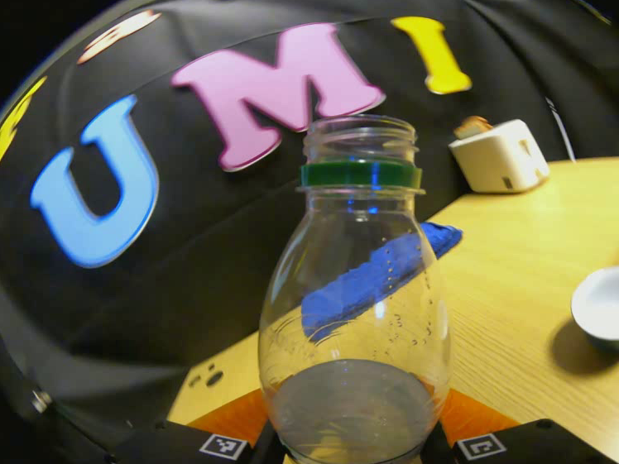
- lens-to-spot at column 418, row 385 distance: 59 millimeters
- nearer of the spot at column 408, row 320 and the spot at column 289, row 208: the spot at column 408, row 320
- distance the spot at column 467, row 169 to the spot at column 520, row 298: 420 millimeters
- true distance the spot at column 203, row 295 to the spot at column 289, row 208: 244 millimeters
